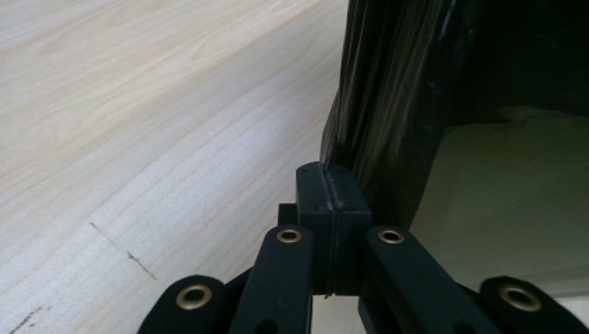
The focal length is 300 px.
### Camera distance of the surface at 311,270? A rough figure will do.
Judging by eye, the surface at 311,270 is 6 cm from the camera.

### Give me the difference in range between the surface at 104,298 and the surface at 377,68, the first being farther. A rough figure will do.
The distance from the camera to the surface at 104,298 exceeds that to the surface at 377,68 by 5 cm.

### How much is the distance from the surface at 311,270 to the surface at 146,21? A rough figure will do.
Measured in 3D, the distance from the surface at 311,270 to the surface at 146,21 is 26 cm.

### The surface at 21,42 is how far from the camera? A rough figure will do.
The camera sees the surface at 21,42 at a depth of 21 cm.

